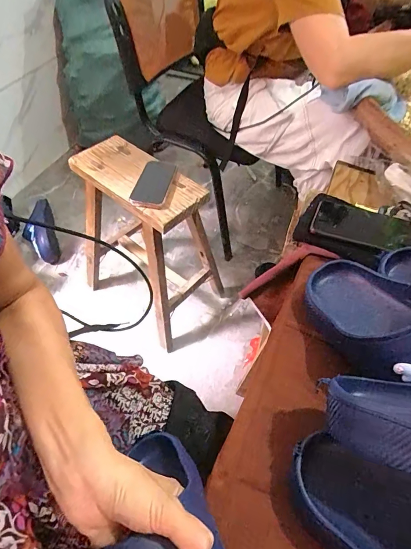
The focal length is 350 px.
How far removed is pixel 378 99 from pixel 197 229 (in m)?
0.531

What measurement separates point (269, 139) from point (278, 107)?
84 millimetres

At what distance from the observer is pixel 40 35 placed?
1.544 metres

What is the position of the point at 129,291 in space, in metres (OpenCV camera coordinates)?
(-0.289, 0.063, 1.337)

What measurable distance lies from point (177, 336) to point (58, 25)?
57.04 inches

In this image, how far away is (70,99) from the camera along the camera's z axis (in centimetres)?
172.7

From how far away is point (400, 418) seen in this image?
0.255 metres

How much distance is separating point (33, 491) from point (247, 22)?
3.459 feet

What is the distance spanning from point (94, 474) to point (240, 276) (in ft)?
3.630

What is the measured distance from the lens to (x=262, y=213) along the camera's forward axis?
1.617m

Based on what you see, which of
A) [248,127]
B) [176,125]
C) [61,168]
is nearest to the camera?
[248,127]

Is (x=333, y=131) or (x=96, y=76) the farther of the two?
(x=96, y=76)

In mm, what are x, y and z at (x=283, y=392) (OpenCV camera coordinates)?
(91, 138, 409)

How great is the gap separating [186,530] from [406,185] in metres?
0.583

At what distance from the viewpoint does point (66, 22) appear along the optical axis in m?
1.517

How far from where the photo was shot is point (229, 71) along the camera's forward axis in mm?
1067

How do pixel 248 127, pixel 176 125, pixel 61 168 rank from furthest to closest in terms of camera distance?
pixel 61 168 → pixel 176 125 → pixel 248 127

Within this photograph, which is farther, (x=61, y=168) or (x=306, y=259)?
(x=61, y=168)

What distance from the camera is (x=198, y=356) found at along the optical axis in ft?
3.713

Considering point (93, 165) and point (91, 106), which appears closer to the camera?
point (93, 165)

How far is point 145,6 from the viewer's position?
1.737 metres

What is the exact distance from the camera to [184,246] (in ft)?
4.799

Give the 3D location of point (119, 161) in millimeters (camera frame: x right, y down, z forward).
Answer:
(-231, -300, 936)
